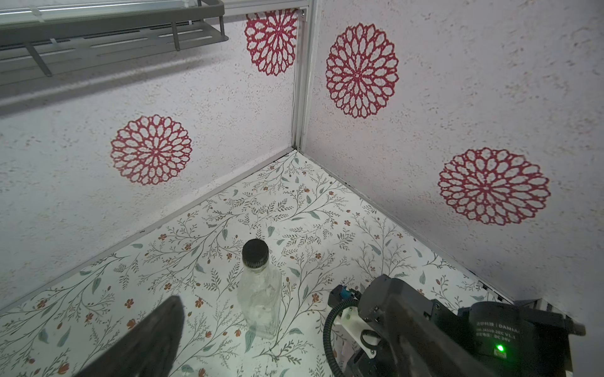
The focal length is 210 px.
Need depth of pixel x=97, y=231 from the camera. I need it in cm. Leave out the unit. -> 48.4
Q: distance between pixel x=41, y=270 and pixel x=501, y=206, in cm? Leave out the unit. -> 97.0
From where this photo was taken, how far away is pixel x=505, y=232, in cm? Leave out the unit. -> 45.5
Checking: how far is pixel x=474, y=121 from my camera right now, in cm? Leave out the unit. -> 41.1
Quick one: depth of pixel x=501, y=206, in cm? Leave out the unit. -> 44.0
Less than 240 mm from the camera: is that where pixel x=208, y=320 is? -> No
